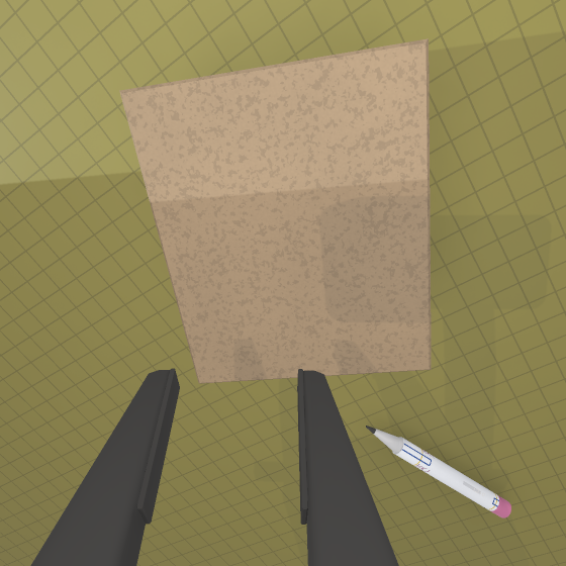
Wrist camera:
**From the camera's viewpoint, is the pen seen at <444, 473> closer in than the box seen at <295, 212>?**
No.

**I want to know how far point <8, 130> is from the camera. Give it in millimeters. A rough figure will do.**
That's 196 millimetres.

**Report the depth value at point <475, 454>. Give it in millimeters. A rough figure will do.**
Close to 247 millimetres.

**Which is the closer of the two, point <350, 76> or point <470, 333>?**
Looks like point <350, 76>.

